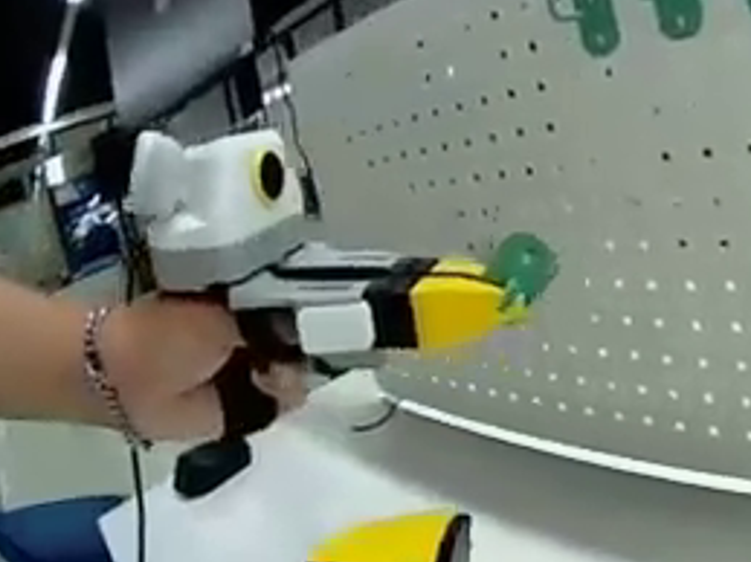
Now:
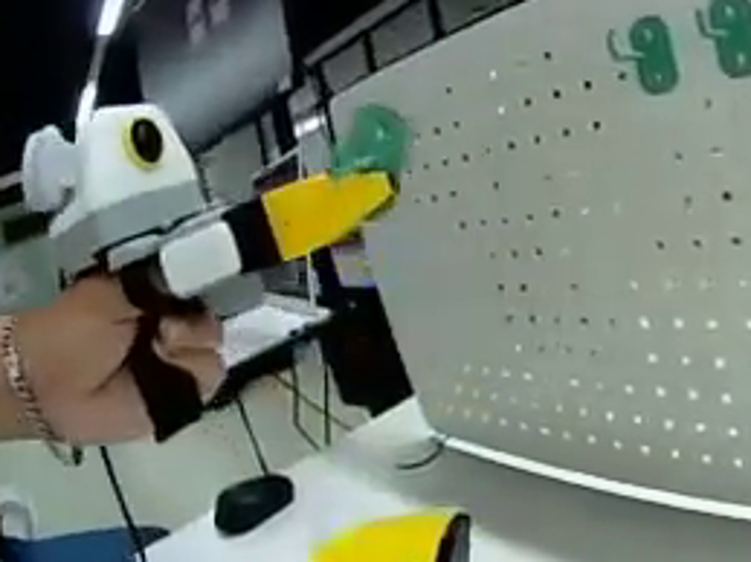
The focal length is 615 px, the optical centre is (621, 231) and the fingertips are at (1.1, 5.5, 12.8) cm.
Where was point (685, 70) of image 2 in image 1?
[626, 32]
